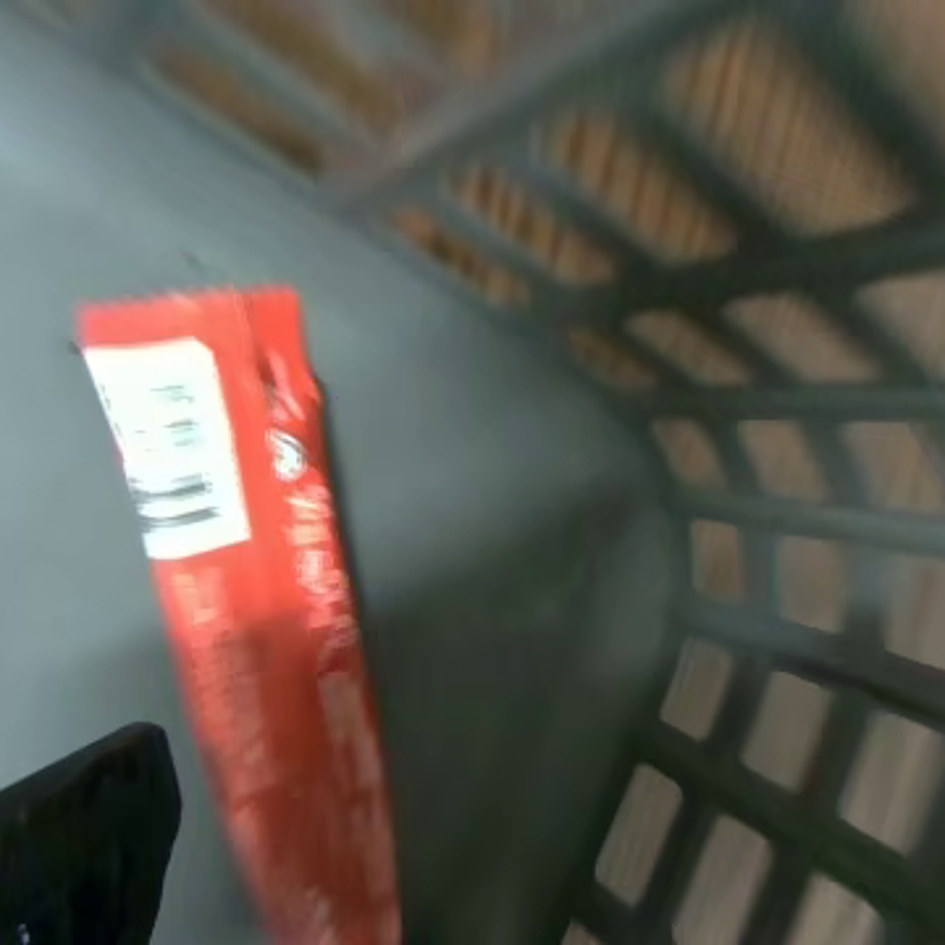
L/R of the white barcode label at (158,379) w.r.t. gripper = left
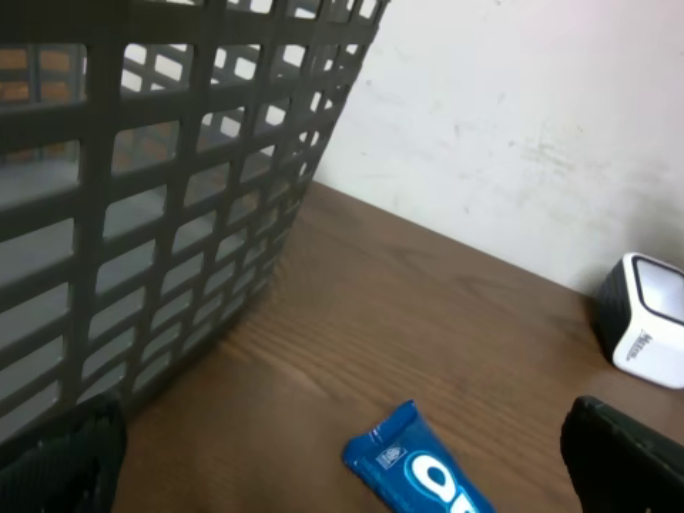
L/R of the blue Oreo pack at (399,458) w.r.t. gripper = right
